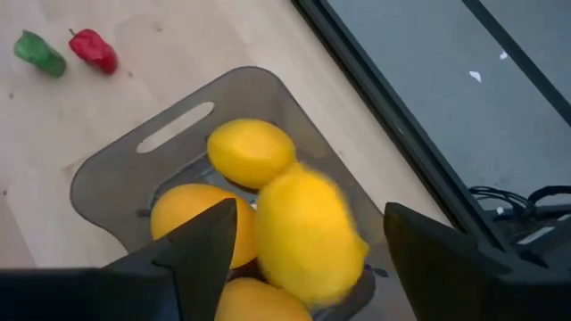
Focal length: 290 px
- Work out how far the gripper fingertips are from the red pepper located at (92, 49).
- roughly 241 mm
- Would moving the gripper 100 mm in its pointing direction leave it still before the green pepper located at (34, 52)? True or false?
- true
- Sideways distance, fingertips to the yellow fruit located at (251, 148)?
- 34 mm to the left
- up or down, tool frame, gripper line to the green pepper located at (34, 52), how far
- 58 mm up
- What left-right shift would put the TCP in line with the green pepper located at (34, 52)?
- 216 mm to the left
